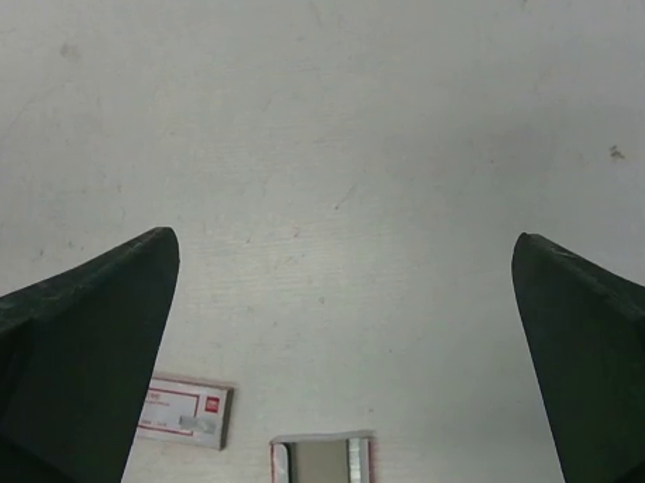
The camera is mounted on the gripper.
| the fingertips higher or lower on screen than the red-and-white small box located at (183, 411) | higher |
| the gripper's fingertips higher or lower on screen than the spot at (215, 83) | lower |
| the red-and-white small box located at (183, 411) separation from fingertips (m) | 0.295 |
